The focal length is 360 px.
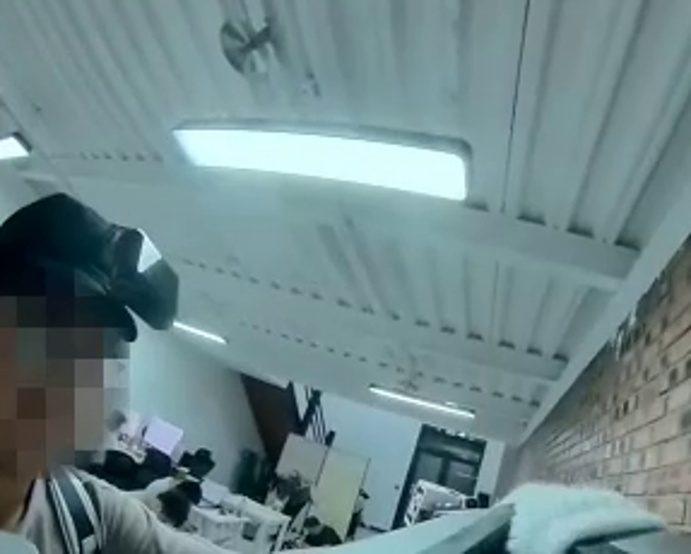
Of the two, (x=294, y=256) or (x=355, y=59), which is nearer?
(x=355, y=59)

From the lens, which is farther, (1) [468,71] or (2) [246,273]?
(2) [246,273]

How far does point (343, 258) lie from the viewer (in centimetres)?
267.6

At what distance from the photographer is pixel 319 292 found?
342.8 centimetres

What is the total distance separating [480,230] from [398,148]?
75.3cm

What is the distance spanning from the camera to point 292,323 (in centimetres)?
448.6

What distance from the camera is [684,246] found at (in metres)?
0.647

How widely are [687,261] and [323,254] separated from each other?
7.657 feet

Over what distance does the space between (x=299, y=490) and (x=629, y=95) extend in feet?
23.110

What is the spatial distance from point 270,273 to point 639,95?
3126 millimetres

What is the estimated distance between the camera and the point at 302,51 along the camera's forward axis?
56.37 inches

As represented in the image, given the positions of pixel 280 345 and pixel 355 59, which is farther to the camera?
pixel 280 345

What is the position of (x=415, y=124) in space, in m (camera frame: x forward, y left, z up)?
(1.444, -0.240, 0.614)

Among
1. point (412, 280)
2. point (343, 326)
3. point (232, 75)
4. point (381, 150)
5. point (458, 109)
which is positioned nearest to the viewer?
point (381, 150)

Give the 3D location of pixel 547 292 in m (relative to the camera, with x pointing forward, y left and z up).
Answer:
(1.874, -1.133, -0.069)

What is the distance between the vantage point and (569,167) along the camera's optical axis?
1.191 m

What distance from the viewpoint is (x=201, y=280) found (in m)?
4.303

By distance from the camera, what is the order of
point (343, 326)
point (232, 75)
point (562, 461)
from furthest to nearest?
point (343, 326)
point (232, 75)
point (562, 461)

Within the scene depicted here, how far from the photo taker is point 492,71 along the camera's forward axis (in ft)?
3.577

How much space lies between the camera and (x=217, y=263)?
12.853ft

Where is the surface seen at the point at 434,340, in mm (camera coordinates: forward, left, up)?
(3008, -719, -533)

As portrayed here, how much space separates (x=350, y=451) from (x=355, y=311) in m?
4.404

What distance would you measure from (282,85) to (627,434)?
1.848 meters
